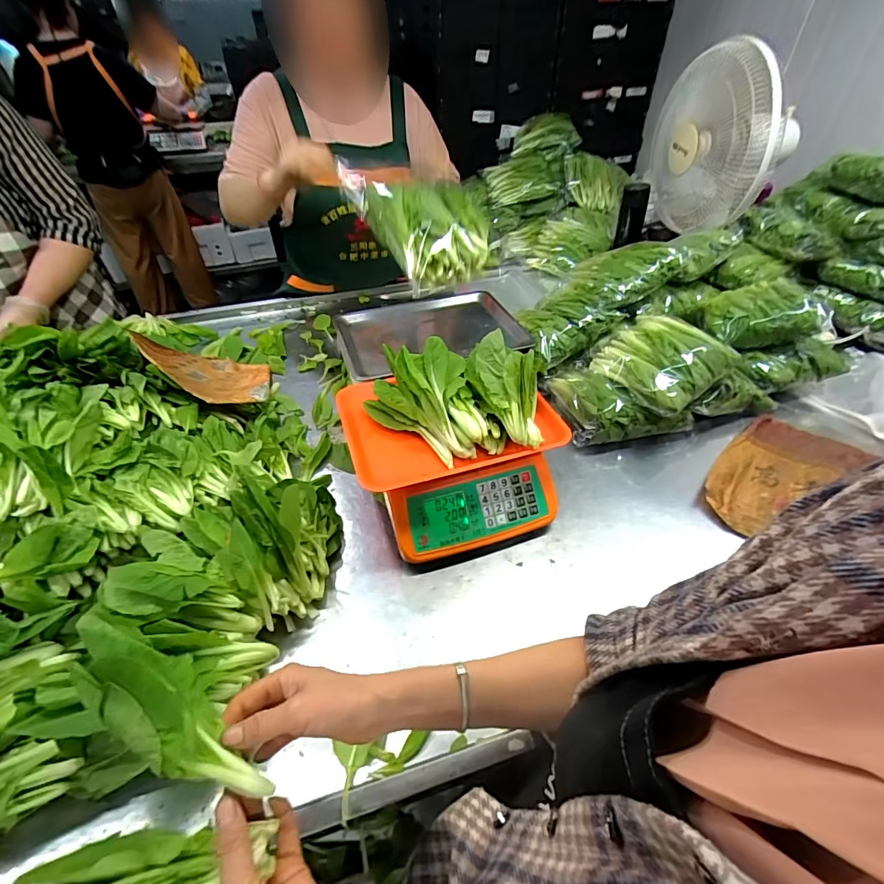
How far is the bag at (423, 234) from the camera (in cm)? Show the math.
Opposite edges: (341, 162), (438, 288)
True span ≈ 26.8 cm
Span in pixels = √((438 - 341)² + (288 - 162)²) = 159 px
Focal length ≈ 440 px
Depth = focal length × true span / span in pixels = 440 × 26.8 / 159 = 74.2 cm
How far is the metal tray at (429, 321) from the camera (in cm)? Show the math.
Opposite edges: (339, 350), (512, 316)
True span ≈ 34.0 cm
Span in pixels = √((512 - 339)² + (350 - 316)²) = 176 px
Depth = focal length × true span / span in pixels = 440 × 34.0 / 176 = 85.0 cm
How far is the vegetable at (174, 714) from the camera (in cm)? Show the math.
Opposite edges: (83, 615), (272, 792)
True span ≈ 18.4 cm
Span in pixels = √((272 - 83)² + (792 - 615)²) = 259 px
Depth = focal length × true span / span in pixels = 440 × 18.4 / 259 = 31.3 cm
